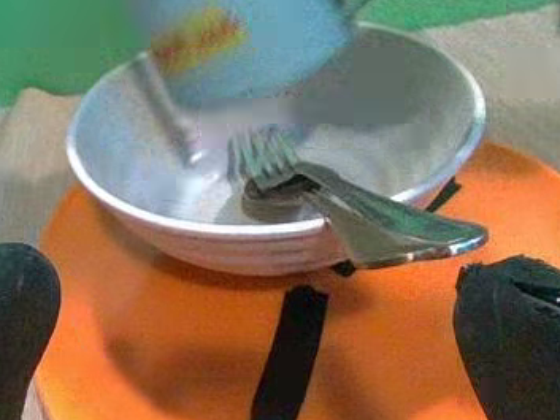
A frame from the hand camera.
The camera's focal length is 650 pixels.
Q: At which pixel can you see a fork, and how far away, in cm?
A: 360,208, 18.9 cm
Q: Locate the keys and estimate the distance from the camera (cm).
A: I don't see the keys anywhere in the frame.
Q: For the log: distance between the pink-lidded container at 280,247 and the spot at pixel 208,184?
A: I can't tell, because I don't see any pink-lidded container.
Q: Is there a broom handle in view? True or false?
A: False
